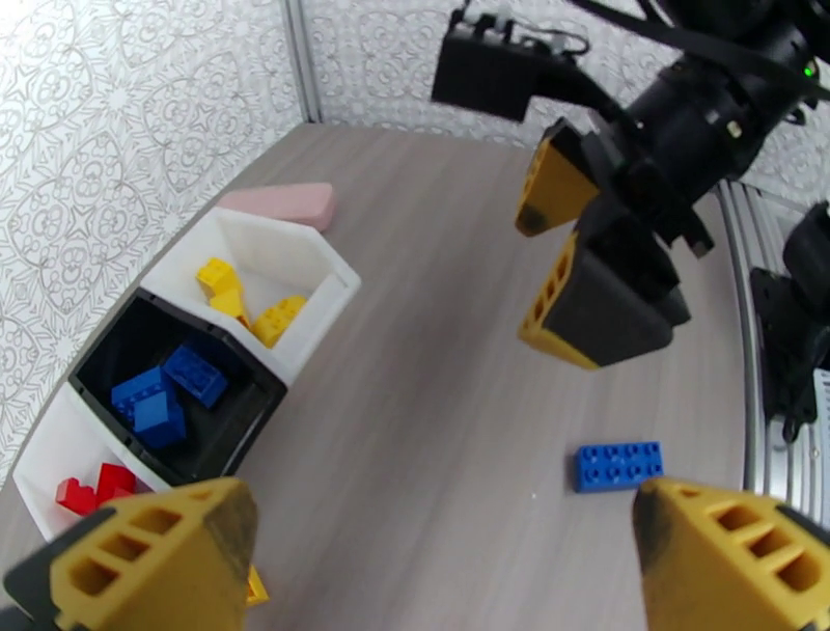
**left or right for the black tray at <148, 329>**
Hmm, left.

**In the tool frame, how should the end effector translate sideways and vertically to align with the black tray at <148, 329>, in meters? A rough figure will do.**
Move the gripper 0.28 m left and 0.10 m down.

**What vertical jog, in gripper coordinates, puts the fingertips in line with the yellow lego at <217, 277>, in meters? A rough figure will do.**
Go 0.07 m down.

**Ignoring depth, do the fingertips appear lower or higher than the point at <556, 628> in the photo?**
The fingertips are higher in the photo.

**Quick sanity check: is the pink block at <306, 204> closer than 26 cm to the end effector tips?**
no

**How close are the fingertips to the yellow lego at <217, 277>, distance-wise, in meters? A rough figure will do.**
Distance is 0.38 m.

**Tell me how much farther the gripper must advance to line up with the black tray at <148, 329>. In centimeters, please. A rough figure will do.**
It's 24 cm.

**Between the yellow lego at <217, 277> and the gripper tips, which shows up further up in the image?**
In the image, the yellow lego at <217, 277> appears further up.

